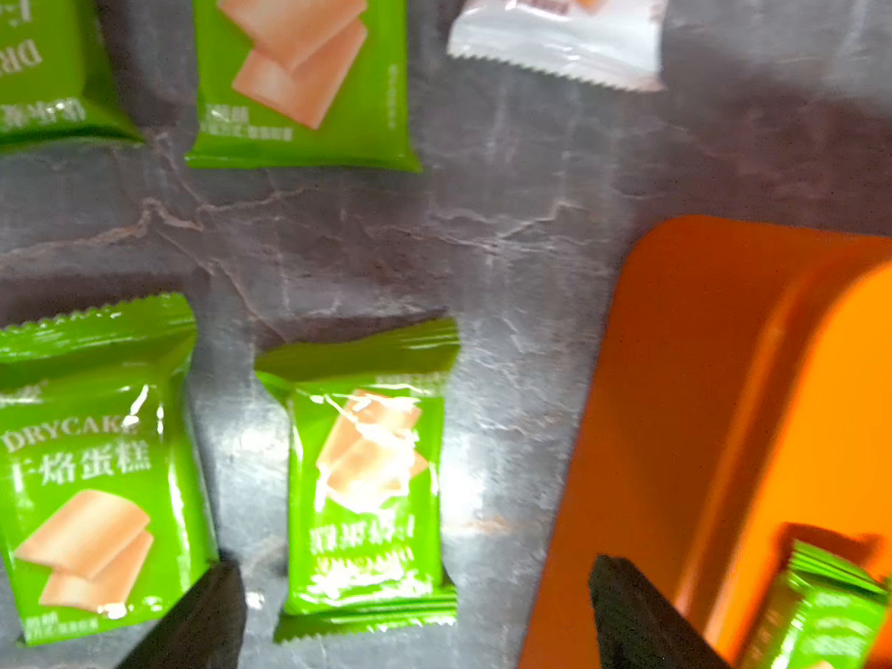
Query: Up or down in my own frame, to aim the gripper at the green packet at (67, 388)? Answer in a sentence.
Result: To aim directly at the green packet at (67, 388), the end effector must shift, in its own frame, up.
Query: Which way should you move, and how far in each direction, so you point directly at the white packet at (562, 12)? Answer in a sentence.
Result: Before approaching the white packet at (562, 12), the arm must first move 3 centimetres right and 9 centimetres up.
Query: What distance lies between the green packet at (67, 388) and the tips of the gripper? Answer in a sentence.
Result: Measured from the fingertips, the green packet at (67, 388) is 9 centimetres away.
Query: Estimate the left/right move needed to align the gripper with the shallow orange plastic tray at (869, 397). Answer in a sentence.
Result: To be in line with the shallow orange plastic tray, the fingertips should slide 16 centimetres right.
